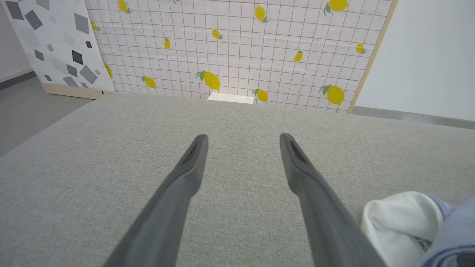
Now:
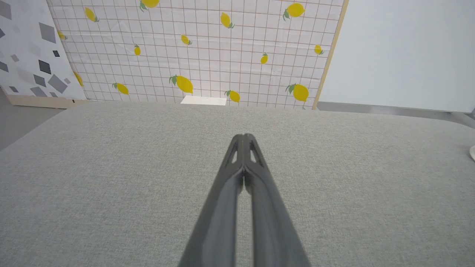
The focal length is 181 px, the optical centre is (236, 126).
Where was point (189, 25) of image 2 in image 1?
[221, 19]
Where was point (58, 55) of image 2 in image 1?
[90, 46]
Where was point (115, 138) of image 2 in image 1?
[146, 135]
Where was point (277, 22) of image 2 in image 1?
[316, 17]
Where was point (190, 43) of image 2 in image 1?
[220, 37]
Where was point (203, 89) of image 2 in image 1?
[230, 87]
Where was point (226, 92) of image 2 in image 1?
[254, 91]
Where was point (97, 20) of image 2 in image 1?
[129, 11]
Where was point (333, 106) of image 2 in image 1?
[368, 112]
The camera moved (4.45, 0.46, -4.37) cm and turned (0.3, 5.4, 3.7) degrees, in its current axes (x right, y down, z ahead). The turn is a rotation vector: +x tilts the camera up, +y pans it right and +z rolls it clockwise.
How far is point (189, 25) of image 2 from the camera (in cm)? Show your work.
In image 1: (221, 19)
Lens distortion: small
Without the rotation = (221, 19) rotated by (-0.3, -5.4, -3.7) degrees = (197, 21)
Parallax in x = 197 - 189 = 8 px, too small to triangulate
Depth by eye ~ 76.9 cm
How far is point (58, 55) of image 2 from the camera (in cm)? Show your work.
In image 1: (90, 46)
Lens distortion: too large to triangulate
Depth by eye ~ 86.3 cm
